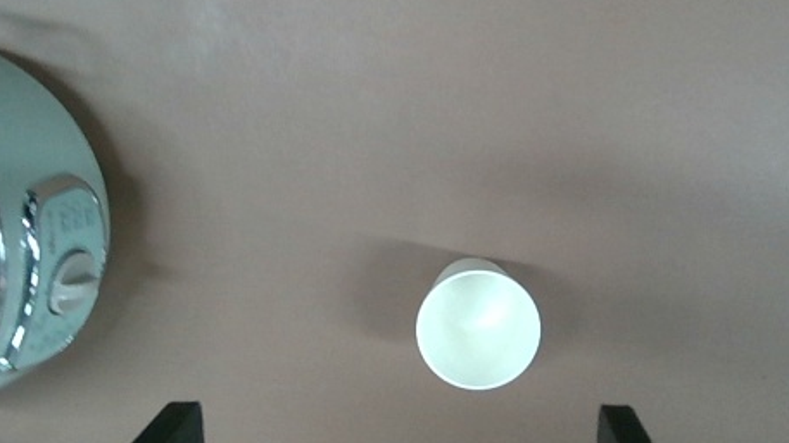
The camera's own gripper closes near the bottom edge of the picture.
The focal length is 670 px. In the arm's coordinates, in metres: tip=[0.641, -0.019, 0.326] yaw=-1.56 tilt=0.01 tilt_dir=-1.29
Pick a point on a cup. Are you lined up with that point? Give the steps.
Cup: pixel (477, 318)
Spot straight below the gripper: (423, 235)
Error right in the image: about 0.035 m
Error up in the image: about -0.043 m
Image right, in the arm's axes = (cos(yaw), sin(yaw)) = (cos(-1.56), sin(-1.56)) = (0.011, -1.000)
Image up, in the arm's axes = (-sin(yaw), cos(yaw)) = (1.000, 0.011)
Move = error right * image right + error up * image up = 0.035 * (0.011, -1.000) + (-0.043) * (1.000, 0.011) = (-0.043, -0.035) m
New position = tip + move = (0.641, -0.019) + (-0.043, -0.035) = (0.598, -0.054) m
Length of the move = sqrt((-0.043)^2 + (-0.035)^2) = 0.055 m
Lined up (within 0.02 m)? 0.055 >= 0.02, so no
